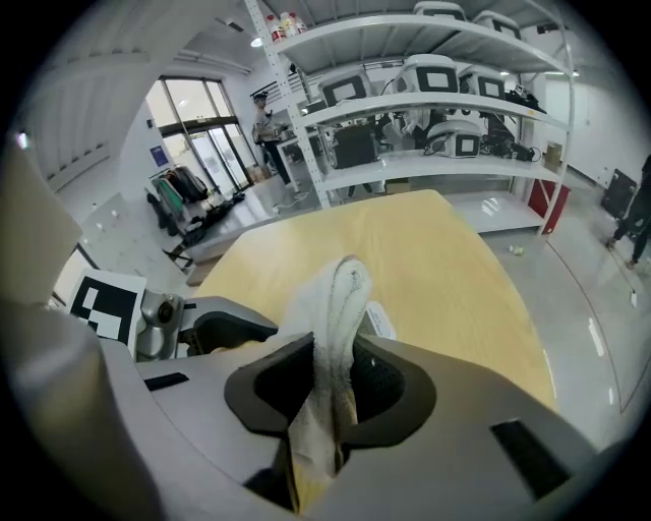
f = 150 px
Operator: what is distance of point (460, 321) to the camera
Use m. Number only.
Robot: 0.118
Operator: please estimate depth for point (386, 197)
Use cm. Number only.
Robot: 34.9
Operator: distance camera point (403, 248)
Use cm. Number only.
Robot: 21.3
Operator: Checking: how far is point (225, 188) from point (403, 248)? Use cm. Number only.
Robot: 537.8
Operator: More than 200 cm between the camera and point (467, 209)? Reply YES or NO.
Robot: NO.
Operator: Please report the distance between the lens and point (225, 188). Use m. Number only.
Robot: 3.843
